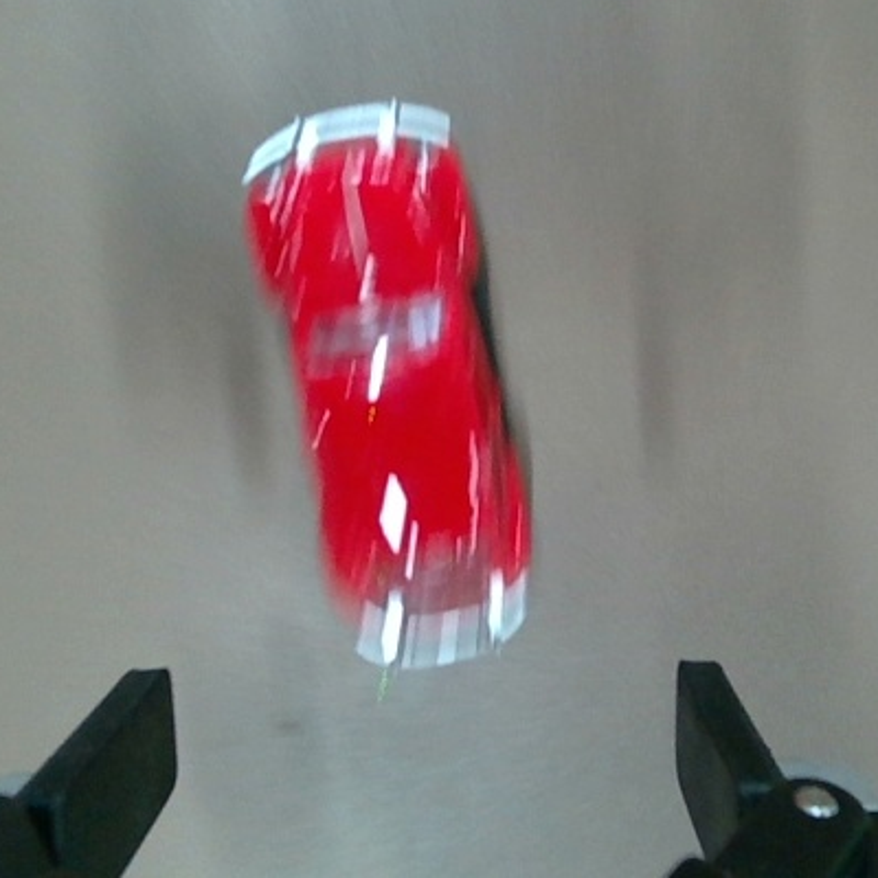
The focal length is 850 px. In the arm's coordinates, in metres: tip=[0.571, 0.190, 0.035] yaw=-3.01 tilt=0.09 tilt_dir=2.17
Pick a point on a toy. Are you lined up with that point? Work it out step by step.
Toy: pixel (396, 385)
Going straight down, the gripper lands at: (432, 611)
Gap right in the picture ≈ -0.006 m
Gap up in the picture ≈ 0.055 m
Picture right, in the arm's axes = (cos(yaw), sin(yaw)) = (cos(-3.01), sin(-3.01)) = (-0.991, -0.131)
Picture up, in the arm's axes = (-sin(yaw), cos(yaw)) = (0.131, -0.991)
Move = gap right × picture right + gap up × picture up = -0.006 × (-0.991, -0.131) + 0.055 × (0.131, -0.991) = (0.013, -0.054) m
Goal = tip + move = (0.571, 0.190) + (0.013, -0.054) = (0.584, 0.136) m
Length of the move = √(0.013² + (-0.054)²) = 0.056 m
Lined up (within 0.02 m)? 0.056 ≥ 0.02, so no
